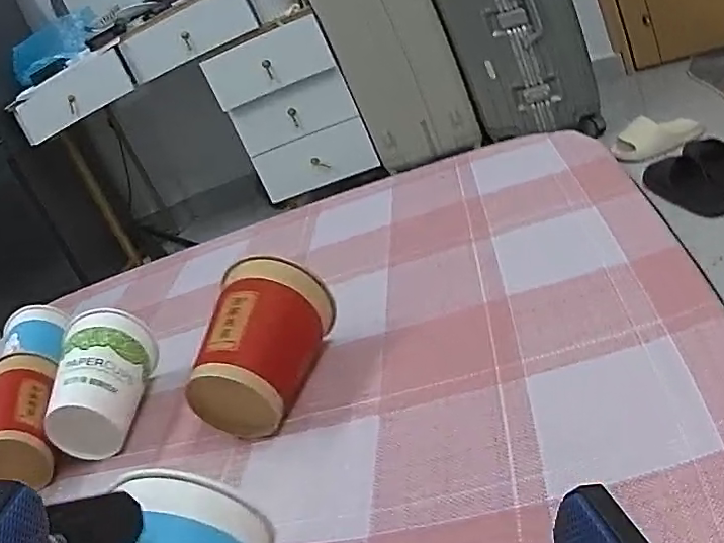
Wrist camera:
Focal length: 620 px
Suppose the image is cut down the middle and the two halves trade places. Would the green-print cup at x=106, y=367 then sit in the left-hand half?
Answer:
No
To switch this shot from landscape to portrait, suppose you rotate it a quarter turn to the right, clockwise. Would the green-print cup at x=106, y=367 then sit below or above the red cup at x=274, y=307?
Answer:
Above
